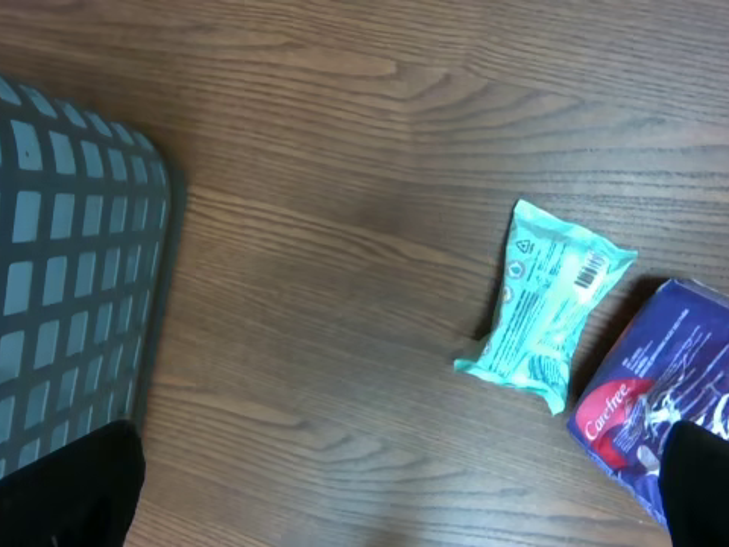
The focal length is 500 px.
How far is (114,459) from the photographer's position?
9.0cm

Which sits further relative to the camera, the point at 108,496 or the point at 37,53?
the point at 37,53

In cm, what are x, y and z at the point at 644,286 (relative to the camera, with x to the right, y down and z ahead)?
(19.6, 0.9, 33.2)

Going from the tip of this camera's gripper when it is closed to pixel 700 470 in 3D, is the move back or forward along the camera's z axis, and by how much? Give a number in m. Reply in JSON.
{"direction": "back", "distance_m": 0.021}

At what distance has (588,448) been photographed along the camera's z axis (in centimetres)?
30.5

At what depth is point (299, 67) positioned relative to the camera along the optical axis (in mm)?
373

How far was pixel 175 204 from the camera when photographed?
40.0 cm

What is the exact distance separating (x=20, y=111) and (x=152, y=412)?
0.922 ft

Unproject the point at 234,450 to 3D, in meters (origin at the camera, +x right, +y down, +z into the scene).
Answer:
(-0.109, 0.150, 0.423)

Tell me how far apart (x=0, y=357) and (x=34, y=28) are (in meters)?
0.32

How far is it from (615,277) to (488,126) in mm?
136

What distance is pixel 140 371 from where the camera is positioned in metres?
0.40

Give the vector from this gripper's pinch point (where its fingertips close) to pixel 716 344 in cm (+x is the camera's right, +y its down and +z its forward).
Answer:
(19.0, 0.5, 16.5)

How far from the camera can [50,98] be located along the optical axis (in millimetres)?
275

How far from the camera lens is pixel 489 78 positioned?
0.34 meters

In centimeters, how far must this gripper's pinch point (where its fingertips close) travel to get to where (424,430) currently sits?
30.3

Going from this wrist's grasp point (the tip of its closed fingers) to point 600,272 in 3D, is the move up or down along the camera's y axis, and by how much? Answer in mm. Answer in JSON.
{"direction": "up", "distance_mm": 35}

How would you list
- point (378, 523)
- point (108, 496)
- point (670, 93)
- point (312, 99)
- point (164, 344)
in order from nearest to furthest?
point (108, 496)
point (670, 93)
point (312, 99)
point (378, 523)
point (164, 344)

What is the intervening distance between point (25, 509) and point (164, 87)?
39.3 centimetres

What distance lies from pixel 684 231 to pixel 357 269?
0.23 meters

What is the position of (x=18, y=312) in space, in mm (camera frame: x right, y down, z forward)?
(-170, 19, 250)

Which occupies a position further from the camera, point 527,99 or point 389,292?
point 389,292

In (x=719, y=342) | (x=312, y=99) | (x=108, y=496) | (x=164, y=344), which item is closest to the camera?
(x=108, y=496)

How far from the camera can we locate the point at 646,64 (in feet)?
1.04

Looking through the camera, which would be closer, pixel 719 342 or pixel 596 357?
pixel 719 342

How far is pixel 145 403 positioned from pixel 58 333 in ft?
0.57

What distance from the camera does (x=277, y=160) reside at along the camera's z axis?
15.19 inches
